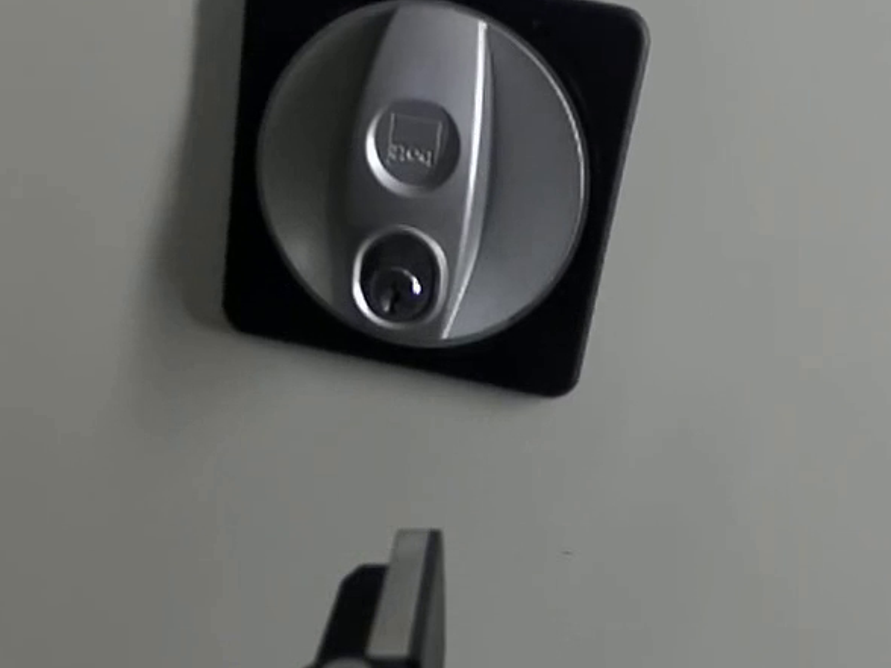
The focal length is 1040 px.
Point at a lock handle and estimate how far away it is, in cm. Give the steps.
Position in the image: (415, 144)
Edges: (397, 338), (436, 2)
Size in pixels = √((436 - 397)² + (338 - 2)²) = 338 px
Actual size ≈ 7.4 cm
Depth = focal length × actual size / size in pixels = 1040 × 7.4 / 338 = 22.8 cm
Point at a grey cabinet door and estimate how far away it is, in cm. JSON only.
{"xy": [850, 276], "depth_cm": 24.3}
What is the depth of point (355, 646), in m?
0.122
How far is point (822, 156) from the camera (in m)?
0.236
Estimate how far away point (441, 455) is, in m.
0.265
